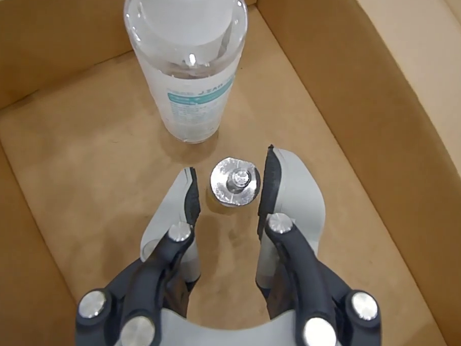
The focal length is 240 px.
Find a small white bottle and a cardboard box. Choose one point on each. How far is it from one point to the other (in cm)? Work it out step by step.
Small white bottle: at (185, 14), depth ≈ 6.1 cm
Cardboard box: at (50, 157), depth ≈ 15.0 cm
Gap in the image plane ≈ 11.0 cm
Depth gap = 15.0 − 6.1 = 8.9 cm
Distance = √(gap in the image plane² + depth gap²) = √(11.0² + 8.9²) = 14.1 cm
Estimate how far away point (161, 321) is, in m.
0.061
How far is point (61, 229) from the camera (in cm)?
14.4
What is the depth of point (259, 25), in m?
0.185
